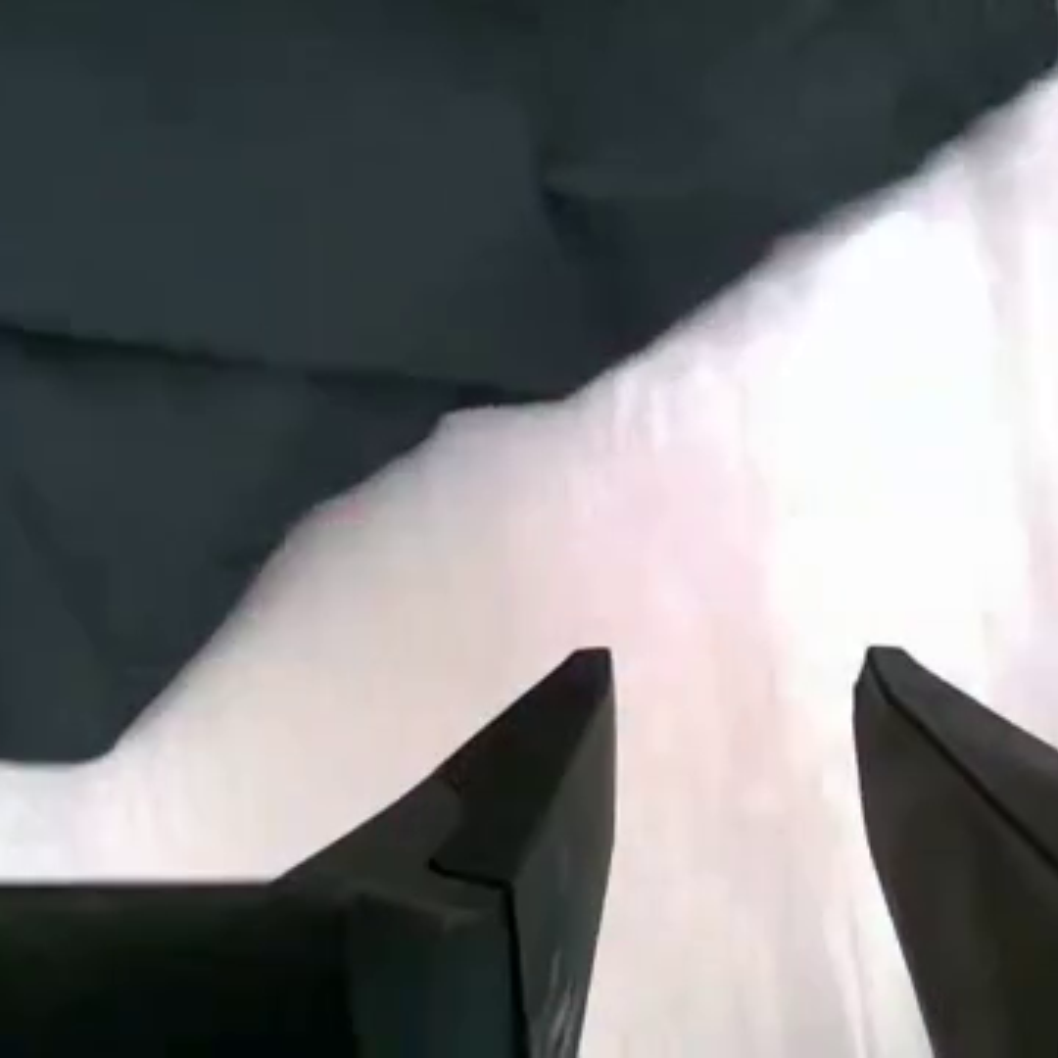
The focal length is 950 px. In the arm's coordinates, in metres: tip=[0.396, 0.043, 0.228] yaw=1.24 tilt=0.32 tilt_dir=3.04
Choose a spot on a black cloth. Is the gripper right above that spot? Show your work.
Black cloth: pixel (389, 204)
Where the gripper would land: (719, 551)
Gap right in the picture: about -0.109 m
Gap up in the picture: about 0.116 m
Picture right, in the arm's axes = (cos(yaw), sin(yaw)) = (cos(1.24), sin(1.24)) = (0.325, 0.946)
Picture up, in the arm's axes = (-sin(yaw), cos(yaw)) = (-0.946, 0.325)
Move = gap right * picture right + gap up * picture up = -0.109 * (0.325, 0.946) + 0.116 * (-0.946, 0.325) = (-0.145, -0.065) m
New position = tip + move = (0.396, 0.043) + (-0.145, -0.065) = (0.251, -0.022) m
Distance to move = sqrt((-0.145)^2 + (-0.065)^2) = 0.159 m
Lined up (within 0.02 m)? 0.159 >= 0.02, so no
